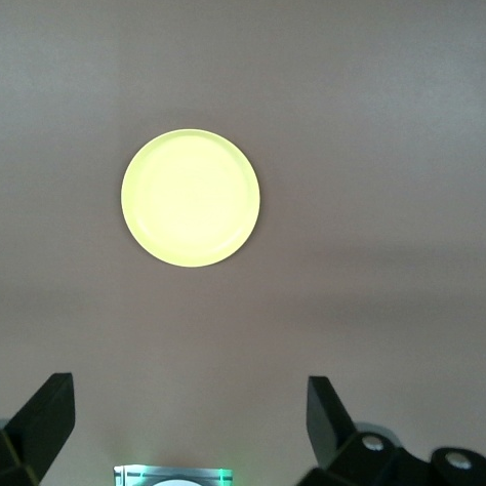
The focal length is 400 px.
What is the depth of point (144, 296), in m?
0.58
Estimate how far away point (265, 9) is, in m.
0.50
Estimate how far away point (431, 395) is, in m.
0.62
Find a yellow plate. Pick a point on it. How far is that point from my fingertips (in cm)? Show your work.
Where the fingertips would meet: at (194, 386), depth ~ 16.4 cm
Yellow plate: at (190, 198), depth ~ 54.5 cm
Forward = object depth - fingertip depth = 54.5 - 16.4 = 38.1 cm
Right of the fingertips ~ -3.1 cm
Down from the fingertips ~ -11.9 cm
Distance = sqrt(forward**2 + right**2 + down**2) = sqrt(38.1**2 + (-3.1)**2 + (-11.9)**2) = 40.0 cm
